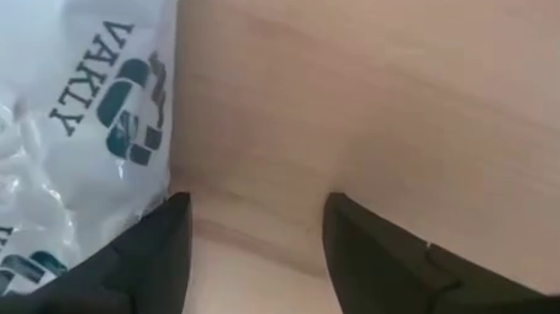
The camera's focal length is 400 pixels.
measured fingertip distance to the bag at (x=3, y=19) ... 7.5 cm
